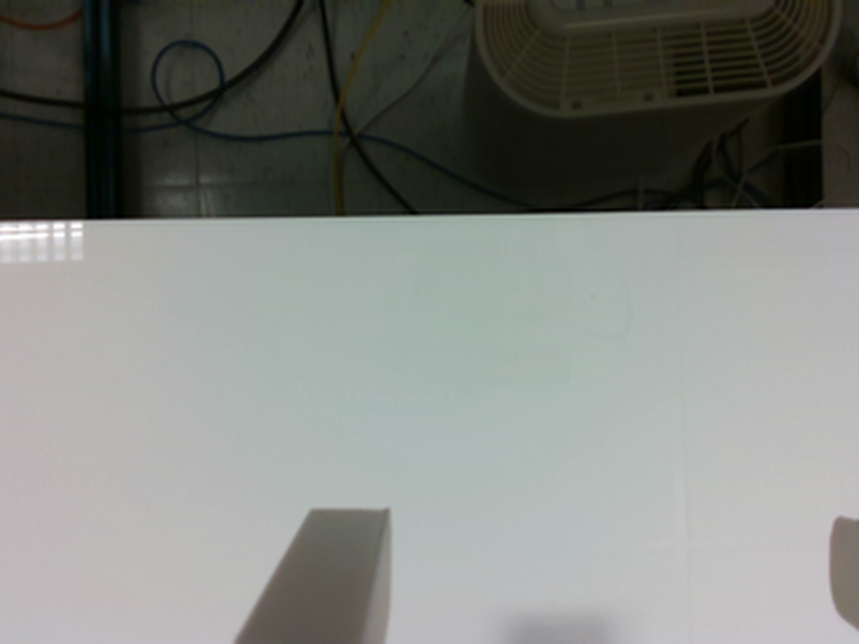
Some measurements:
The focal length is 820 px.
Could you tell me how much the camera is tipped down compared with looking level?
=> 89 deg
